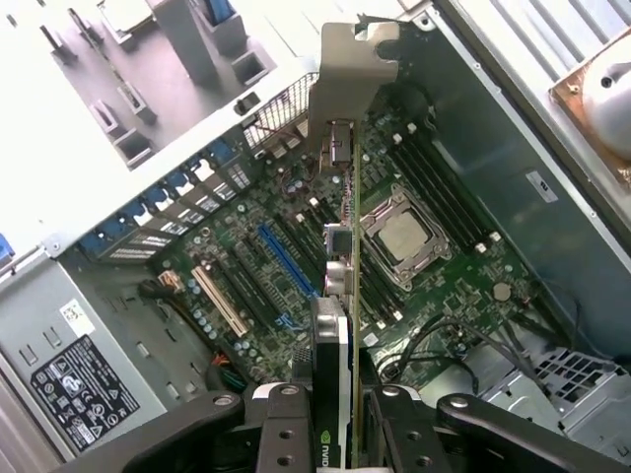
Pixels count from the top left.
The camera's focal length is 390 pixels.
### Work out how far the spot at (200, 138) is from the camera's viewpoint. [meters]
Estimated at 0.276 m.

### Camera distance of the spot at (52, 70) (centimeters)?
Looks like 45.1 cm.

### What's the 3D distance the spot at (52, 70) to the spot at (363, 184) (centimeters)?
Around 38.8 cm, point to point.

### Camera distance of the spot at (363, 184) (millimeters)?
Around 426 mm.

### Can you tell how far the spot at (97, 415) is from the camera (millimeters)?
That's 266 mm.

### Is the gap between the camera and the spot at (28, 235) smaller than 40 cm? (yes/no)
yes

